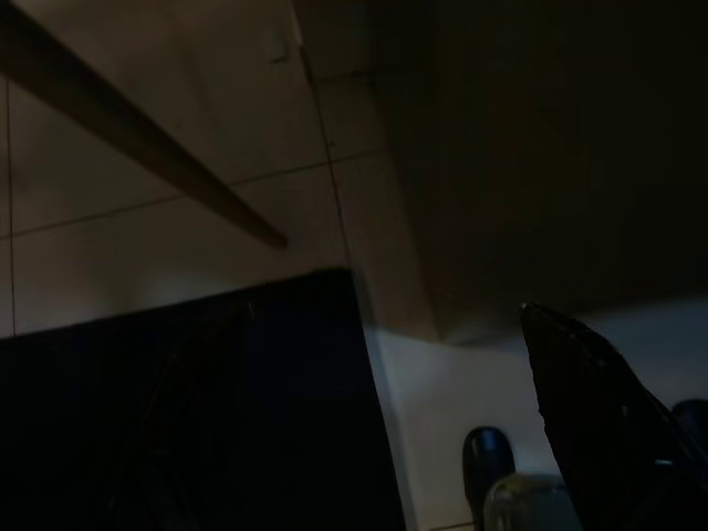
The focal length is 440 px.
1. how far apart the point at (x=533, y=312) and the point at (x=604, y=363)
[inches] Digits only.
1.0
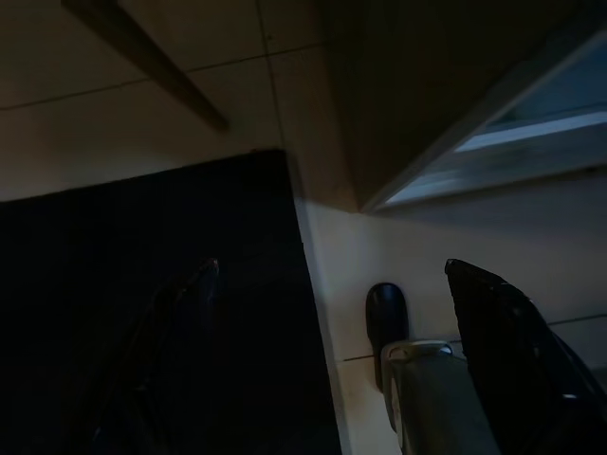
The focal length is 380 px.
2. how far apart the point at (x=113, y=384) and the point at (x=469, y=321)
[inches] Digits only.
3.2
